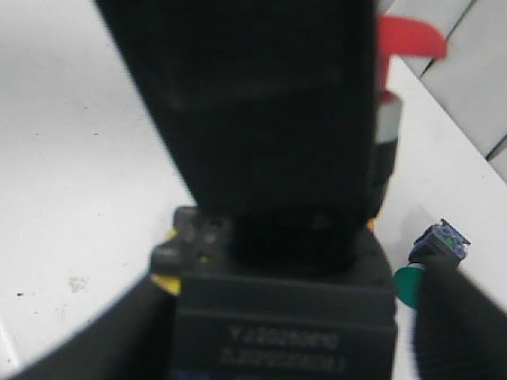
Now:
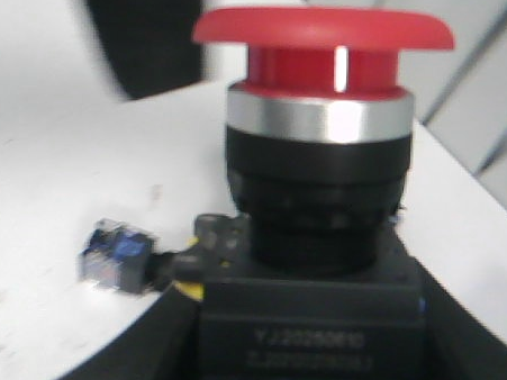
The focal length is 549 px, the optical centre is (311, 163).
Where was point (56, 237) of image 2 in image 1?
[136, 232]
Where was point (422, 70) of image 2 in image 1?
[493, 104]
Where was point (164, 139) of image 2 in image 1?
hidden
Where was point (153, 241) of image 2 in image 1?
hidden
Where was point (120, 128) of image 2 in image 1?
hidden
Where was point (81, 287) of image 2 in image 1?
hidden
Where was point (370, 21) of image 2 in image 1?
moved
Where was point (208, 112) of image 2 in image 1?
hidden
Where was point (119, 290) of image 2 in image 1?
hidden
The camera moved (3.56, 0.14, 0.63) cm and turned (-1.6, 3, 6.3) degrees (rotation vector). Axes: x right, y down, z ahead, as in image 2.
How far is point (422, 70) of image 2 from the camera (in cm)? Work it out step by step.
Match in image 1: (493, 104)
Lens distortion: small
With the camera's turn undone = (493, 104) rotated by (1.6, -3, -6.3) degrees = (454, 72)
Disparity in x = 454 − 422 = 32 px
Pixels from centre = 454 − 311 = 143 px
Depth = (focal length × move right − pixels from centre × move ahead) ÷ disparity = (549 × 3.56 − 143 × 0.63) ÷ 32 = (1954.44 − 90.09) ÷ 32 = 1864.35 ÷ 32 = 58.3 cm
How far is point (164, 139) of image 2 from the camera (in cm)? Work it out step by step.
Match in image 1: hidden, so can't triangulate
Estimated depth ≈ 46.5 cm
